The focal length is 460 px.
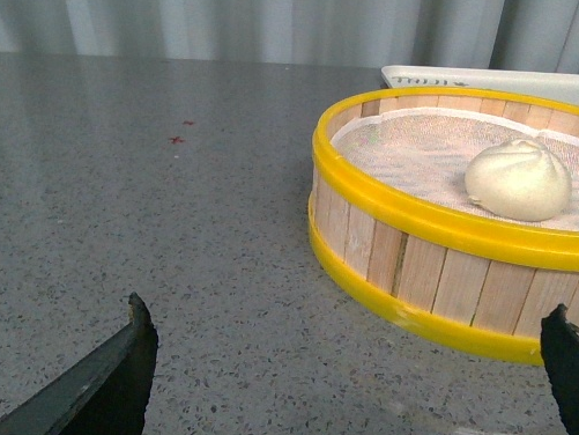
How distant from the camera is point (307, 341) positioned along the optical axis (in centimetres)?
21.0

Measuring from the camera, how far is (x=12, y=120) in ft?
1.496

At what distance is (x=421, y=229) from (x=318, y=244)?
0.262 feet

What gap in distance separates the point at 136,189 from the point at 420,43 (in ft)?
1.817

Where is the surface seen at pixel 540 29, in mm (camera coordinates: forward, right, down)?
(672, 369, -276)

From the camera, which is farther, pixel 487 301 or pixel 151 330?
pixel 487 301

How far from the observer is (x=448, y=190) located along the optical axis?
28.5cm

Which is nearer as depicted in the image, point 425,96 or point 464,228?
point 464,228

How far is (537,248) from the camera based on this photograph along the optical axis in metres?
0.173

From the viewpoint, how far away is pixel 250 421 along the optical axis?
17.3 cm

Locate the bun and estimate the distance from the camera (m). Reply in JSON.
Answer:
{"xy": [517, 181], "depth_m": 0.247}

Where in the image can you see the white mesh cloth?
[421, 154]

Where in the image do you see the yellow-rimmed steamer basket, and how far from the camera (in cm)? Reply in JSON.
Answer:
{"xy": [443, 279], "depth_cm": 19.6}

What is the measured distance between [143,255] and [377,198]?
14.0cm

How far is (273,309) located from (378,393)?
2.66 inches

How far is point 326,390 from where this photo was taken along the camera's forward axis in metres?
0.186

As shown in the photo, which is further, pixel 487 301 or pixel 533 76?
pixel 533 76

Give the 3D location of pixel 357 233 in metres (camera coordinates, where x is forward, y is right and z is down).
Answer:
(0.221, 0.033, 0.008)

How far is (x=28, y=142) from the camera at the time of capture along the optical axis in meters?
0.408

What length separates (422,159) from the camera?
0.325m
